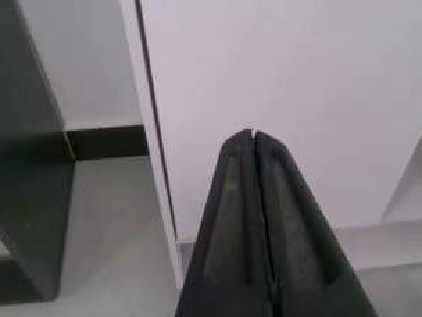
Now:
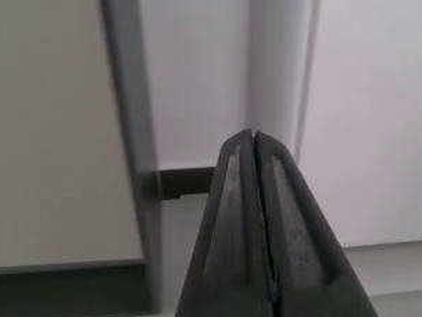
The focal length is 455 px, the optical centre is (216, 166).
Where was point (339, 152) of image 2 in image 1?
[216, 144]
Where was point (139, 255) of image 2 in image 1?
[4, 250]
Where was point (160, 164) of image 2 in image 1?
[66, 124]
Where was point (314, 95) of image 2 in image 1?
[164, 81]
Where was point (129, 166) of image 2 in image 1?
out of view
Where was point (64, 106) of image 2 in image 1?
out of view
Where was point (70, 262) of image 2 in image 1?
out of view
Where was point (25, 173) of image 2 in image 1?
out of view
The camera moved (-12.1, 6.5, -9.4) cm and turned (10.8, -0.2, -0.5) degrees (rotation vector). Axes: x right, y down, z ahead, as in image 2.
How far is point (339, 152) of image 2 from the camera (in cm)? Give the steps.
Match in image 1: (216, 144)
Lens distortion: small
Corrected for the turn = (216, 144) rotated by (-10.8, 0.2, 0.5) degrees = (217, 230)
Parallax in x = 217 - 339 = -122 px
Pixels from centre = 217 - 216 = 1 px
Depth = (focal length * move right - pixels from centre * move ahead) / parallax = (455 * (-12.1) - 1 * (-9.4)) / (-122) = (-5505.5 - (-9.4)) / (-122) = -5496.1 / (-122) = 45.1 cm
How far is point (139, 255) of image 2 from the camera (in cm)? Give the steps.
Match in image 1: (4, 250)
Lens distortion: small
Corrected for the turn = (4, 250) rotated by (-10.8, 0.2, 0.5) degrees = (-7, 341)
Parallax in x = -7 - 139 = -146 px
Pixels from centre = -7 - 216 = -223 px
Depth = (focal length * move right - pixels from centre * move ahead) / parallax = (455 * (-12.1) - (-223) * (-9.4)) / (-146) = (-5505.5 - 2096.2) / (-146) = -7601.7 / (-146) = 52.1 cm
